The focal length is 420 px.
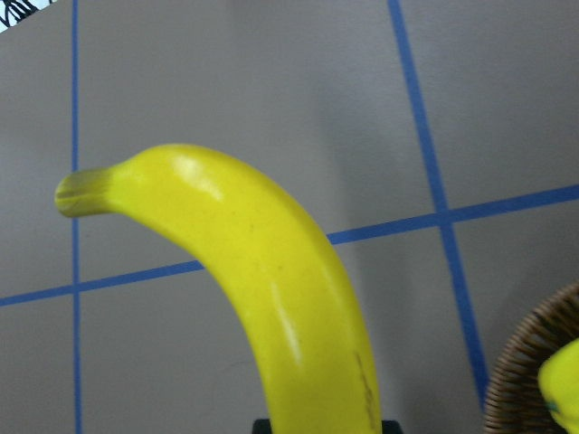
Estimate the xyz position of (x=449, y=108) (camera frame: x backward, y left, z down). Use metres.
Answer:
(-0.335, -0.128, -0.086)

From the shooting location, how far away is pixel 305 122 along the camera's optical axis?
387mm

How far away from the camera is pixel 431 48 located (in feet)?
1.146

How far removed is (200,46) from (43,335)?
0.378 metres

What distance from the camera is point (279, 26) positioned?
41.7cm

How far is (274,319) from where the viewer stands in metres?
0.119

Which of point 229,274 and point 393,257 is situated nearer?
point 229,274

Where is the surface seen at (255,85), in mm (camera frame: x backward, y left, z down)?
(-417, 34, -130)

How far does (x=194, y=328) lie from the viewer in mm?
401

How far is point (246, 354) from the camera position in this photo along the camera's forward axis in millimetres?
374

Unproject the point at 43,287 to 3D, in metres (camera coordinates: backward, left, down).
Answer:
(-0.498, 0.294, 0.087)

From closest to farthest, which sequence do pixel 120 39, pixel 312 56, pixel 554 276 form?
pixel 554 276 < pixel 312 56 < pixel 120 39

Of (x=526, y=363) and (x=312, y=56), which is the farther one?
(x=312, y=56)

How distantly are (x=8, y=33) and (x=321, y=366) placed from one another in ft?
2.405

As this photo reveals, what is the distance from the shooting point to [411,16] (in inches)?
14.21

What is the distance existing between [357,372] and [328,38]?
1.143 ft

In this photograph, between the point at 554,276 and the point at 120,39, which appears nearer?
the point at 554,276

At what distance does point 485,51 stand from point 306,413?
12.69 inches

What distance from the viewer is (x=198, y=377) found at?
39.1cm

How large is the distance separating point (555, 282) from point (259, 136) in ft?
0.895

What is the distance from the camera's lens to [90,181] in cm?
15.4

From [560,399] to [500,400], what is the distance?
0.122 ft

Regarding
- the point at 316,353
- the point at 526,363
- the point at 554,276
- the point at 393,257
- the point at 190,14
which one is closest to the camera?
the point at 316,353
